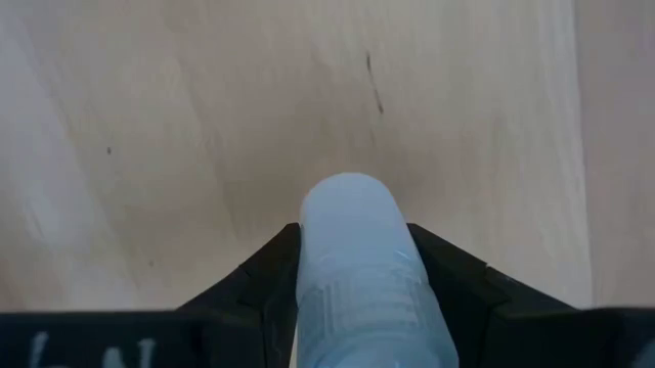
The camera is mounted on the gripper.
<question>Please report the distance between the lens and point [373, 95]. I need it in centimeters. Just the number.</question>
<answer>12</answer>
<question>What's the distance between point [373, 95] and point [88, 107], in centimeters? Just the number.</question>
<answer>11</answer>
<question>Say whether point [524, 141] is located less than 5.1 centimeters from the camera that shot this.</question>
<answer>No.</answer>
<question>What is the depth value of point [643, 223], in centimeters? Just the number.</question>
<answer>13</answer>
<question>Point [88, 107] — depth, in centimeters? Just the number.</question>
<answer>12</answer>
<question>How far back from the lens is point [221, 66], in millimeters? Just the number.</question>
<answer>122</answer>
